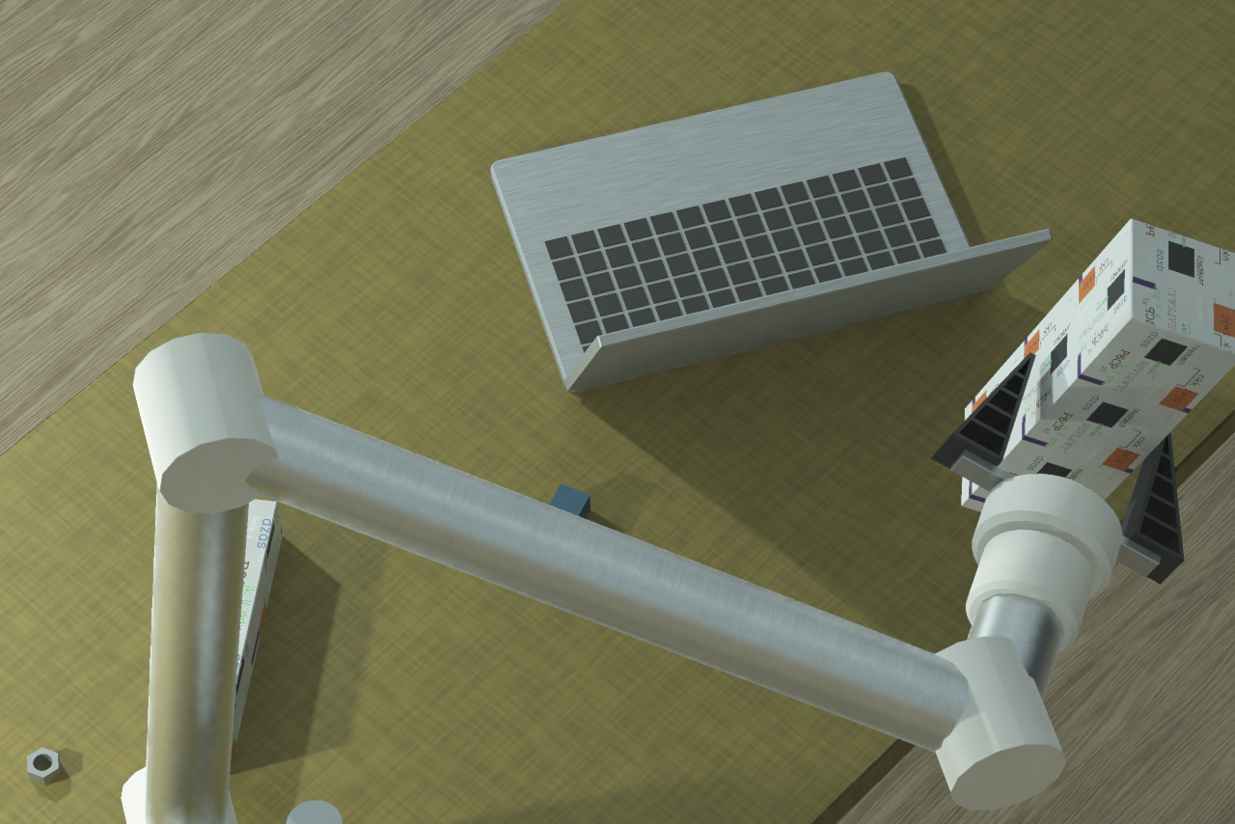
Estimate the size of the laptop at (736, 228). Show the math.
Real size: about 30.0 cm
Edges: (527, 278), (941, 179)
Apparent size = sqrt((941 - 527)^2 + (278 - 179)^2) = 426 px
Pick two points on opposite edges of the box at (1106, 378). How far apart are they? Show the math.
Real size: about 17.6 cm
Edges: (1023, 474), (1219, 249)
Apparent size = sqrt((1219 - 1023)^2 + (474 - 249)^2) = 298 px
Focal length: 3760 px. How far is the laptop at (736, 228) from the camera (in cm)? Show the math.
Depth = focal length * real size / apparent size = 3760 * 30.0 / 426 = 264.8 cm
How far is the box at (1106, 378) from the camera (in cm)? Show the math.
Depth = focal length * real size / apparent size = 3760 * 17.6 / 298 = 222.1 cm
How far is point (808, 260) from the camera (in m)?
2.59
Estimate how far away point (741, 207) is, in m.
2.61
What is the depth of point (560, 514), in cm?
192.7
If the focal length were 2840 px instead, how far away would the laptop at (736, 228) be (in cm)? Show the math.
Depth = focal length * real size / apparent size = 2840 * 30.0 / 426 = 200.0 cm
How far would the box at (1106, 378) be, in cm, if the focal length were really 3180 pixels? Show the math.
Depth = focal length * real size / apparent size = 3180 * 17.6 / 298 = 187.8 cm
